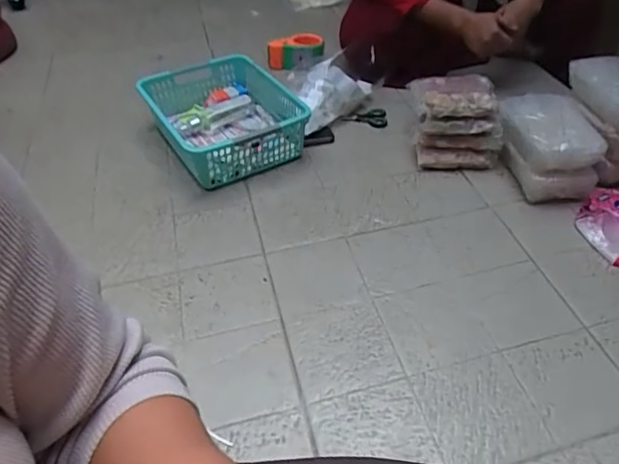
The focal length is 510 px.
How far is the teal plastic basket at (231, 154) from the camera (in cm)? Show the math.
Endpoints: (165, 141), (295, 94)
Physical span ≈ 27.9 cm
Span in the image = sqrt((295 - 165)^2 + (141 - 94)^2) = 138 px
Depth = focal length * physical span / span in the image = 510 * 27.9 / 138 = 103.1 cm
